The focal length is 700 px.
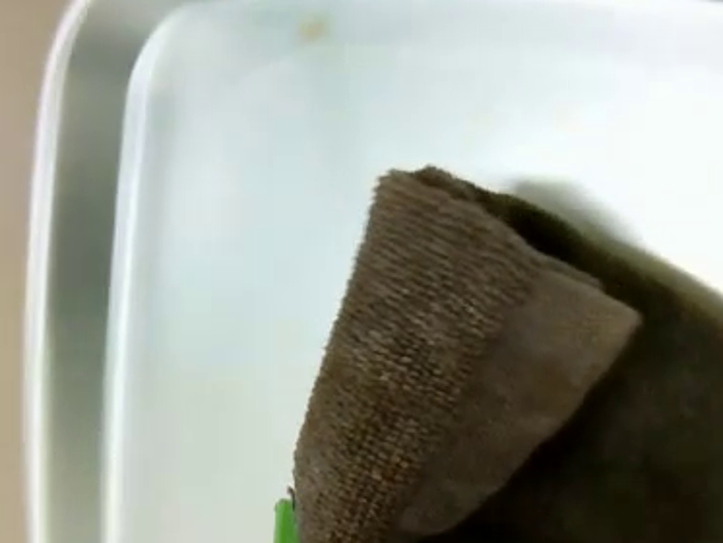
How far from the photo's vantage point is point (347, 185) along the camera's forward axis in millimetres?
185

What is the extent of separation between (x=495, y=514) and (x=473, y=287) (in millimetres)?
52

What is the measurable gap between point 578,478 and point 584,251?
0.048 m

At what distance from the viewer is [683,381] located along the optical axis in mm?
128

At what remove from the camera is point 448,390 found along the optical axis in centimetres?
10.8

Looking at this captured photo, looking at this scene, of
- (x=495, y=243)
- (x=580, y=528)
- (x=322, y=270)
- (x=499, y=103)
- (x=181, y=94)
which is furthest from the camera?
(x=181, y=94)

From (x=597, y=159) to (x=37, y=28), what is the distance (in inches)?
9.23

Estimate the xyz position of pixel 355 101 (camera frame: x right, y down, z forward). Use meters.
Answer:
(-0.001, -0.044, 0.182)

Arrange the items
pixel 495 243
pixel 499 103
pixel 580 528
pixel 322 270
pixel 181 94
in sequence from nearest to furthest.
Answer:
pixel 495 243 → pixel 580 528 → pixel 499 103 → pixel 322 270 → pixel 181 94

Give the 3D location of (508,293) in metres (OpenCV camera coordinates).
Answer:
(0.023, 0.003, 0.109)

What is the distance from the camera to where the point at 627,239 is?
5.77 inches

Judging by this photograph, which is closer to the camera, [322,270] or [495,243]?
[495,243]

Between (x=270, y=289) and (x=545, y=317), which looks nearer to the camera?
(x=545, y=317)

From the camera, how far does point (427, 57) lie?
170mm

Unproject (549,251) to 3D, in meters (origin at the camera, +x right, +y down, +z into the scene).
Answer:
(0.041, -0.005, 0.151)

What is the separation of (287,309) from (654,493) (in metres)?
0.110

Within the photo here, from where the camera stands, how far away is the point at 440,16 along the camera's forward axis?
6.59 inches

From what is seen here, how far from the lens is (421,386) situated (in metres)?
0.109

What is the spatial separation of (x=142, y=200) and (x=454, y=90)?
115mm

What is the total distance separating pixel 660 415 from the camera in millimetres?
129

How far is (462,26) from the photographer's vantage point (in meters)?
0.164

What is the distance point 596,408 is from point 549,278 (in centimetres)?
3.6

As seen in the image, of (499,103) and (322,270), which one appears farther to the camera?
(322,270)
